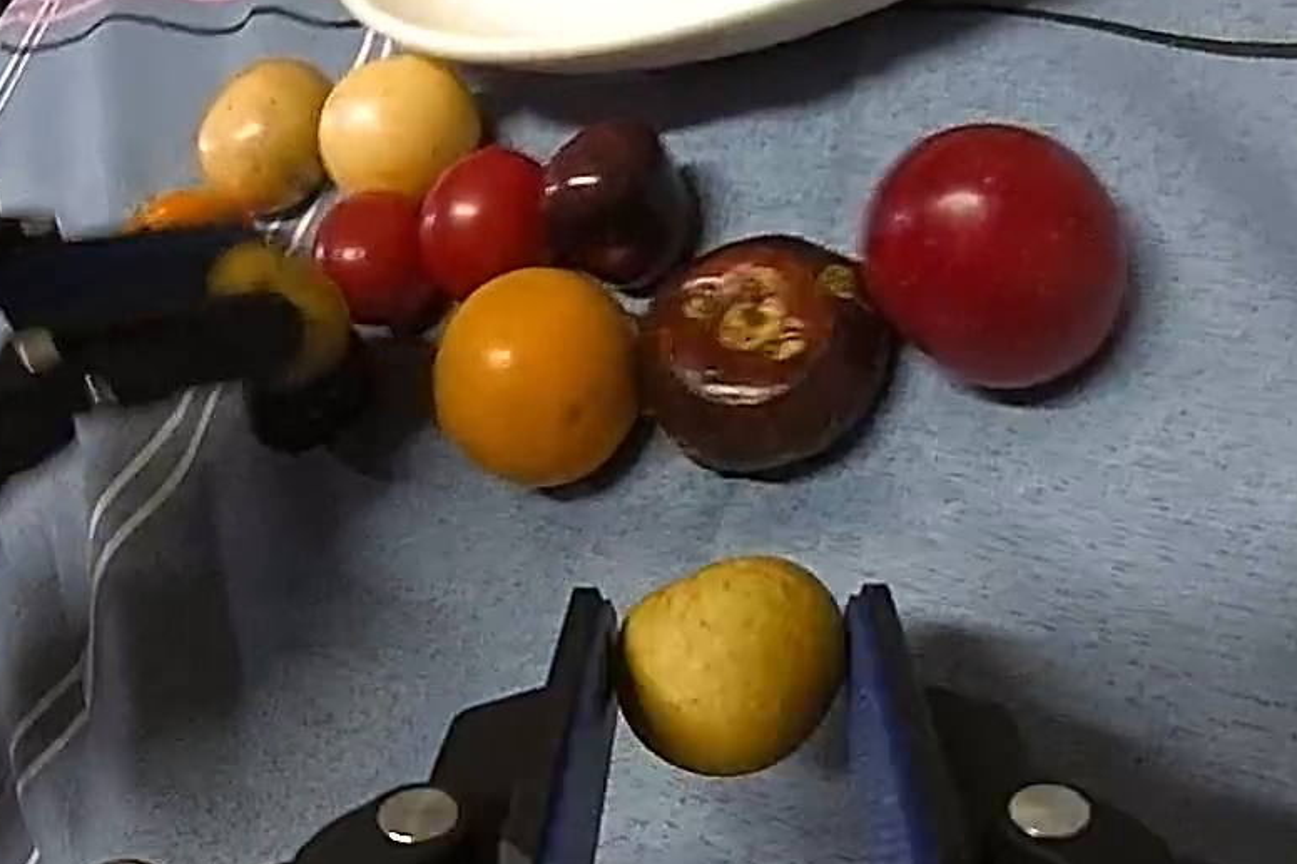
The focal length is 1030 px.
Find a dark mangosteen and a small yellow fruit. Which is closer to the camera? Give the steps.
Dark mangosteen: at (764, 351), depth ~ 16.3 cm
Small yellow fruit: at (732, 664), depth ~ 10.6 cm
Compare the depths: 10.6 < 16.3
Closer: small yellow fruit
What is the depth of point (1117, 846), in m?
0.071
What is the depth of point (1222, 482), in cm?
14.0
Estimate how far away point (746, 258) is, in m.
0.173
